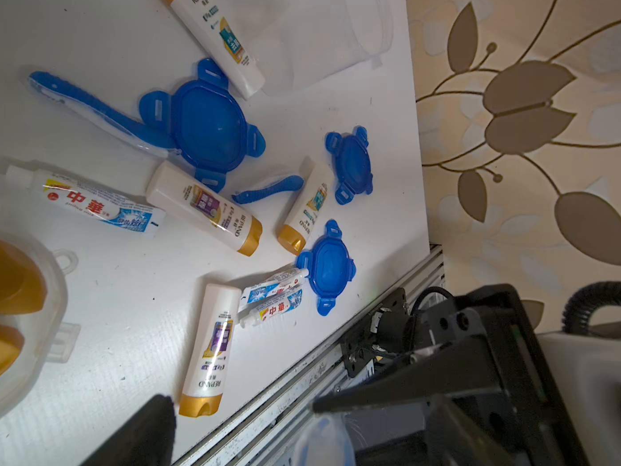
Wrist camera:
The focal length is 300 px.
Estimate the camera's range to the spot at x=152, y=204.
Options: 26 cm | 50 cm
26 cm
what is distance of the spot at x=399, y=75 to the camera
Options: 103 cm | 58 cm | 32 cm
58 cm
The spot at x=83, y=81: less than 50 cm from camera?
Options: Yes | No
Yes
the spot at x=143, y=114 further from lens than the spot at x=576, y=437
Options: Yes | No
Yes
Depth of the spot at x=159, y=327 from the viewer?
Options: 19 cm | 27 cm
27 cm
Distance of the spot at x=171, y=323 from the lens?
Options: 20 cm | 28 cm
28 cm
